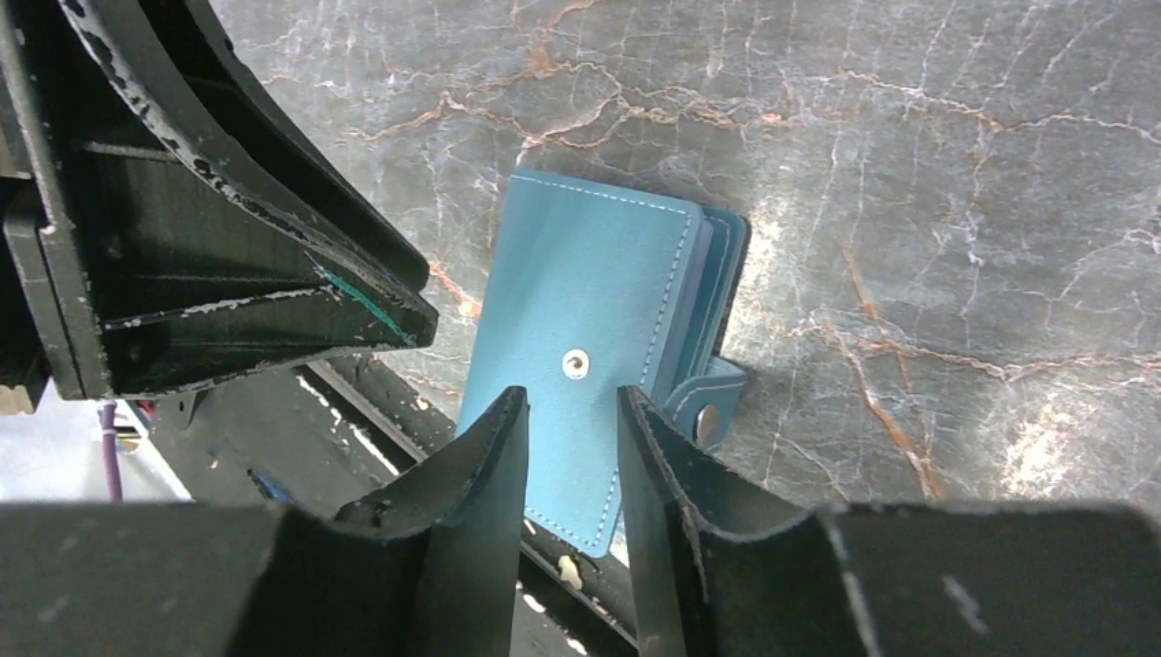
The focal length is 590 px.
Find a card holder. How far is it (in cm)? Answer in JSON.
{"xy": [618, 259], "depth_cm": 16.5}
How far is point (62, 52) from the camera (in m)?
0.099
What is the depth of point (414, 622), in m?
0.055
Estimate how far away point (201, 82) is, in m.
0.136
